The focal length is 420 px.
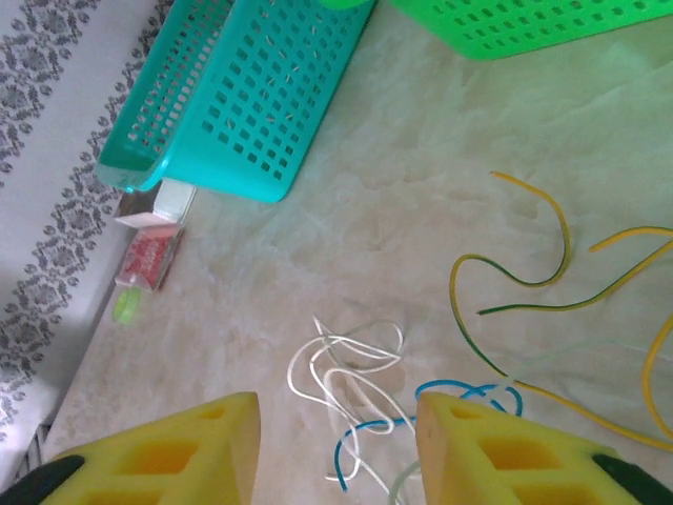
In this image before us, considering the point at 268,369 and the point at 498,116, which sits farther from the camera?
the point at 268,369

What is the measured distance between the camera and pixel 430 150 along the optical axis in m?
0.238

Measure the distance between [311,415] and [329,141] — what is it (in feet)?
0.652

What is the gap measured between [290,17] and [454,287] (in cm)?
21.8

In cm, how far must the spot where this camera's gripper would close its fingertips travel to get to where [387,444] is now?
11.1

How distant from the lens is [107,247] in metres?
0.643

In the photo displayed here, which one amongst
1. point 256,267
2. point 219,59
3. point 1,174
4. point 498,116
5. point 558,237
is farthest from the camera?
point 1,174

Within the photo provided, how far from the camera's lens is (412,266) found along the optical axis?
217 mm

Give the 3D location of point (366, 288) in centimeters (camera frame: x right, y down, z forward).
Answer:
(1.7, 1.8, 23.5)

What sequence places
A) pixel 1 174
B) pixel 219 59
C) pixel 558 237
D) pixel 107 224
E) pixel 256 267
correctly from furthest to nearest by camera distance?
1. pixel 107 224
2. pixel 1 174
3. pixel 256 267
4. pixel 219 59
5. pixel 558 237

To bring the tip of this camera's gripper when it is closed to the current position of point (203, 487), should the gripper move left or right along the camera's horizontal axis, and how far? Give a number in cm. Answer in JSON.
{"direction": "left", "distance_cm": 1.9}

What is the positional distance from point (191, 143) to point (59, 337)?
1.725 feet

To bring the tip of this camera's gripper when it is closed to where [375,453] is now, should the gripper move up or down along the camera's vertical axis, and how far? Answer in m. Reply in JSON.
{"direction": "down", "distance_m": 0.056}

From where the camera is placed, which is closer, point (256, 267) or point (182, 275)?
point (256, 267)

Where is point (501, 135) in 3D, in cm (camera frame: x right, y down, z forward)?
(8.3, -6.1, 20.7)

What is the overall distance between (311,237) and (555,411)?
0.614 ft

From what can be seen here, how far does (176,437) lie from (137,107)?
0.458 metres

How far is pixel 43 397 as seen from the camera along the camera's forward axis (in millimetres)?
612

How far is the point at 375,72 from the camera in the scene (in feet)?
1.015

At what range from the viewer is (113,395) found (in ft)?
1.473

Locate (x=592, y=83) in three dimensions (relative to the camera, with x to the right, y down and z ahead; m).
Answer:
(0.114, -0.077, 0.182)

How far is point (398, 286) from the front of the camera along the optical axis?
219mm

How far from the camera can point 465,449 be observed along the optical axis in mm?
66

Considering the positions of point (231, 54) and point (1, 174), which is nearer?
point (231, 54)

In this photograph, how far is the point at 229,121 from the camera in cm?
27.2

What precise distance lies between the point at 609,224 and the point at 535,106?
0.074 meters

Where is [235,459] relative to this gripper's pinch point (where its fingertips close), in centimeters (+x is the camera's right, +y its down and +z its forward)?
(-1.8, 0.0, -2.1)
